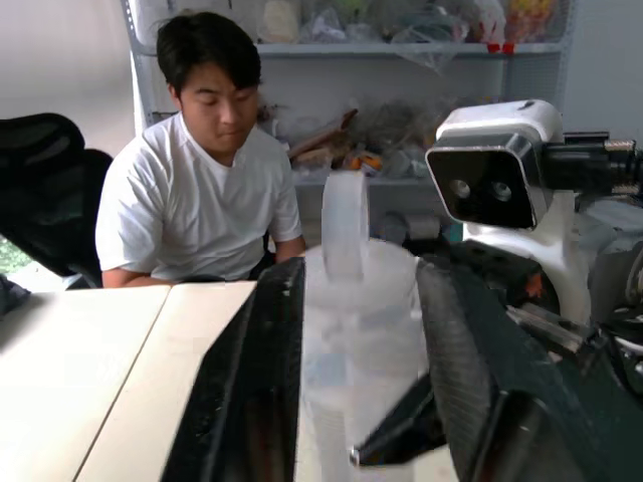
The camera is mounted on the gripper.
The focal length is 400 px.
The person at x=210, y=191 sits 892 mm from the camera.
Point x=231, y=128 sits 774 mm from the camera.
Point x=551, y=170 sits 143 mm from the camera.
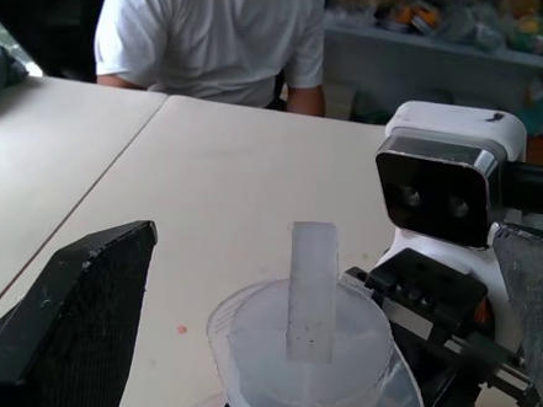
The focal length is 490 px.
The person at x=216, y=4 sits 919 mm from the camera.
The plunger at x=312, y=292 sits 106 mm from the camera.
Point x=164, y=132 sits 596 mm from the camera.
